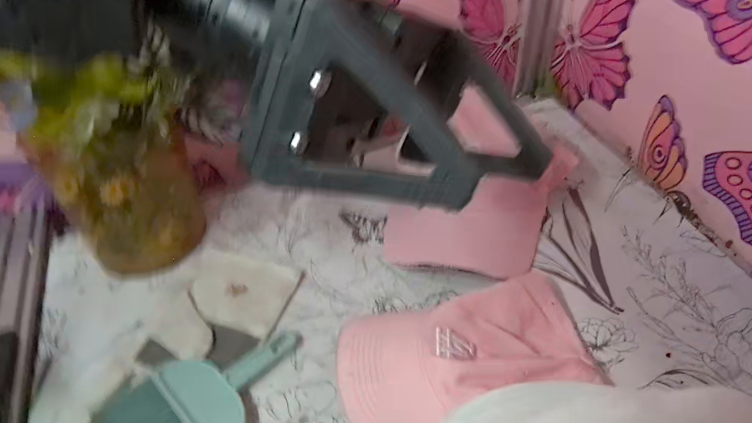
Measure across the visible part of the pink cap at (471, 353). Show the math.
True size ≈ 22.6 cm
Endpoints: (342, 397), (570, 321)
Size in pixels = √((570 − 342)² + (397 − 321)²) = 240 px
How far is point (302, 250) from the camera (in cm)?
62.2
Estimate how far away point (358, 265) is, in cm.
59.3
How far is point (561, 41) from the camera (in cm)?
73.4
